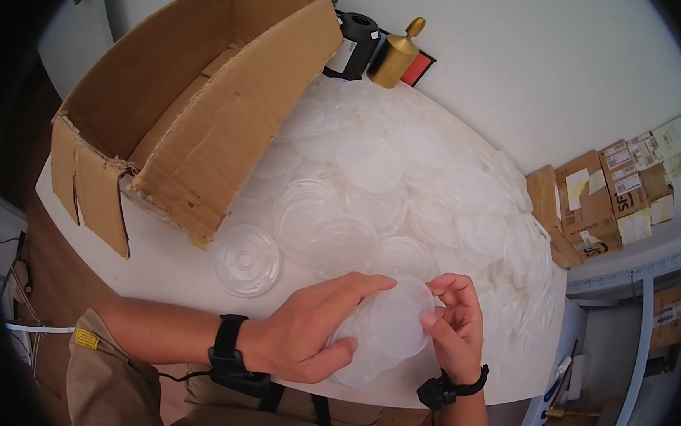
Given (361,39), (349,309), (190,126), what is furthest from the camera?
(361,39)

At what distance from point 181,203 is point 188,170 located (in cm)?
2.3

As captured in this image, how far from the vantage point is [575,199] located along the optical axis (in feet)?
1.189

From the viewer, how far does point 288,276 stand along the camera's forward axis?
0.279m

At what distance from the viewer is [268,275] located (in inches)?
10.67

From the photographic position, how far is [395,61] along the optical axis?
0.378 meters

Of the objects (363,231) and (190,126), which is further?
(363,231)

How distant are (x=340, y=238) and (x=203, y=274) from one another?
0.572ft

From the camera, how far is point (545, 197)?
43.3 cm

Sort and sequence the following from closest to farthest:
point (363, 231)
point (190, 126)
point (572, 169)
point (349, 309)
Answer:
point (190, 126) → point (349, 309) → point (363, 231) → point (572, 169)

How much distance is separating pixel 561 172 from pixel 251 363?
2.517 ft

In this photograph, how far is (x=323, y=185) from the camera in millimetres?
291

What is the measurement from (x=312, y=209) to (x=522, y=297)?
0.435 m

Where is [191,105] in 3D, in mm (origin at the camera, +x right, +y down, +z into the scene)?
(-103, -74, 129)

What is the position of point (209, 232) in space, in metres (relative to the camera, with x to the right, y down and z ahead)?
(-0.107, 0.015, 0.174)

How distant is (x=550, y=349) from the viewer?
0.395m

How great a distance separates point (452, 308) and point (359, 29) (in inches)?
17.17

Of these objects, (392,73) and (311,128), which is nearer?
(311,128)

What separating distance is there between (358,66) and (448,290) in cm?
40.6

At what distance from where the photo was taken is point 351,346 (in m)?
0.190

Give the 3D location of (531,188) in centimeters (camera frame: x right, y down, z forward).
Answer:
(51.0, -7.1, 48.8)

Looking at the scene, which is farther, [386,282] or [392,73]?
[392,73]

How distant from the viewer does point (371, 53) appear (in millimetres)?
373
